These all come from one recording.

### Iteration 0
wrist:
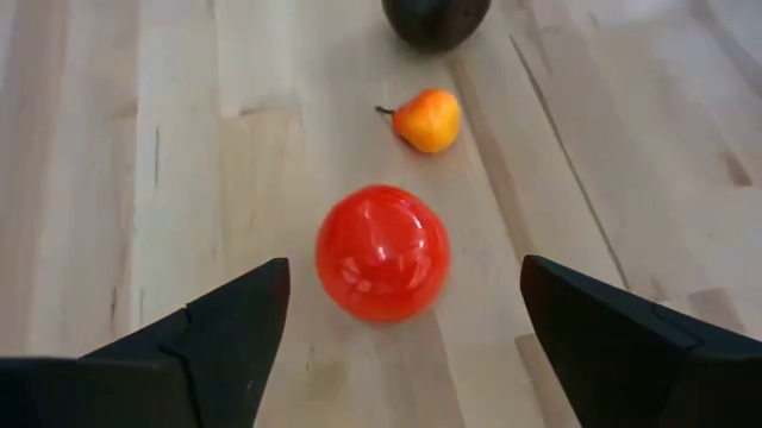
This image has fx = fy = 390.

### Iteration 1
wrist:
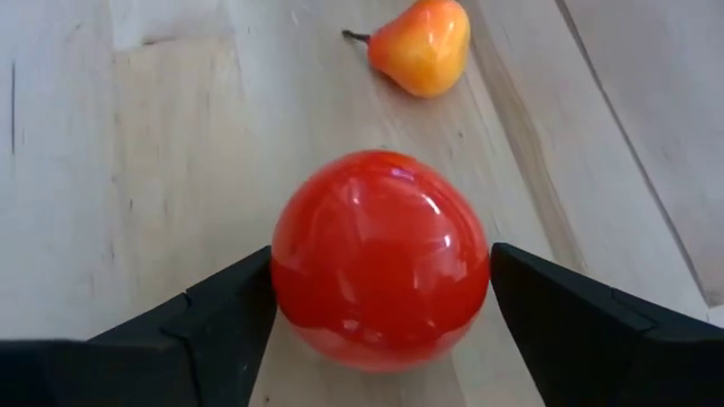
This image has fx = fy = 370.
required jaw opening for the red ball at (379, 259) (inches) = 2
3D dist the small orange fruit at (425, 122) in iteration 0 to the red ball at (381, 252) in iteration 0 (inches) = 3
